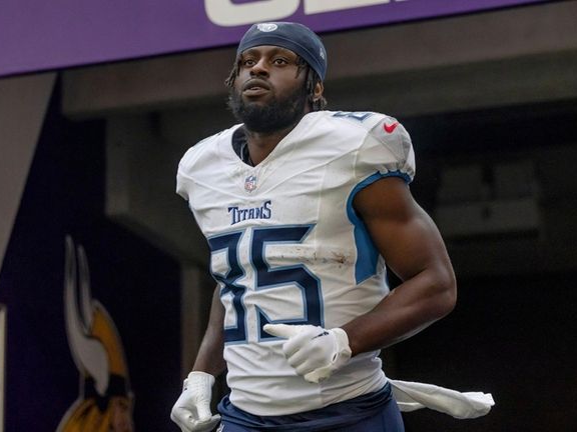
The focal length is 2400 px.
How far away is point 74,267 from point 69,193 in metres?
0.43

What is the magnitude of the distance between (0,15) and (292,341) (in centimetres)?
562

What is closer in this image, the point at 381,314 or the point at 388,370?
the point at 381,314

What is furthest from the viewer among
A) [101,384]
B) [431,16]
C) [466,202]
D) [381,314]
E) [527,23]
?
[466,202]

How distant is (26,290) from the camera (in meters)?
12.4

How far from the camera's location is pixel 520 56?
11.7 meters

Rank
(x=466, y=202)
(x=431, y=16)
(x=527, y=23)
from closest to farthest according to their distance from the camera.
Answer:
(x=431, y=16) → (x=527, y=23) → (x=466, y=202)

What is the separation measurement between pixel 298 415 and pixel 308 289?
26 centimetres

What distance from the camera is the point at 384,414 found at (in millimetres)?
5075

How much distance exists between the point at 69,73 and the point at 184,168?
8232 millimetres

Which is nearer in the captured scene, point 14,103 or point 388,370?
point 14,103

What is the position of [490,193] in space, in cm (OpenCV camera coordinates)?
(146, -16, 1735)

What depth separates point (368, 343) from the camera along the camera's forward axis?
475cm

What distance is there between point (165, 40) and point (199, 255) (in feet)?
26.3

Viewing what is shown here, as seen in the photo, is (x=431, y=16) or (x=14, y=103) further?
(x=14, y=103)

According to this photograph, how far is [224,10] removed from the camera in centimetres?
940

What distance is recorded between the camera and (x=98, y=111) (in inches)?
536

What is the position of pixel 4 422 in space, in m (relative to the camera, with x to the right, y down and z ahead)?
(-1.38, 1.01, 11.69)

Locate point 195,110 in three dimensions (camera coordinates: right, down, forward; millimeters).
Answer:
(-585, -667, 15154)

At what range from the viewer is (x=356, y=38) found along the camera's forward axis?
40.7 feet

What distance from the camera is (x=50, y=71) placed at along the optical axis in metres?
9.85

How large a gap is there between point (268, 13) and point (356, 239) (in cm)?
434

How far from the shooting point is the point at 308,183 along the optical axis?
5.04 metres
